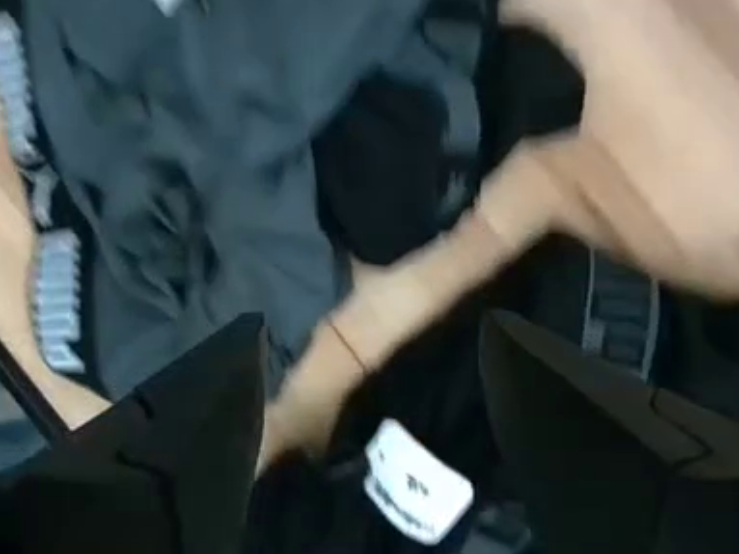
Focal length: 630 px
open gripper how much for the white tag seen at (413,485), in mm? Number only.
47
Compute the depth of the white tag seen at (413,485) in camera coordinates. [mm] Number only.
257
